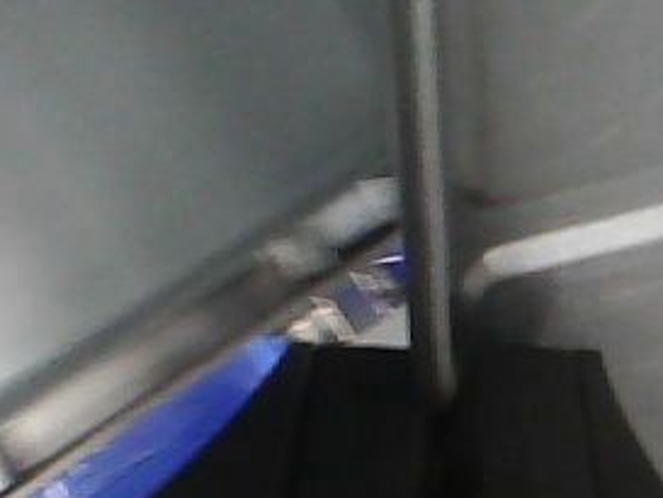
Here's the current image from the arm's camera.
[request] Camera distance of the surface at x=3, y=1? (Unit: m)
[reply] 0.332
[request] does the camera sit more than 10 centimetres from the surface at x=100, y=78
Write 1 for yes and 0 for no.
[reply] 1
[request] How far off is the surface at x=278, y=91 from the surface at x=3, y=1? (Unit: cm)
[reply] 8.0
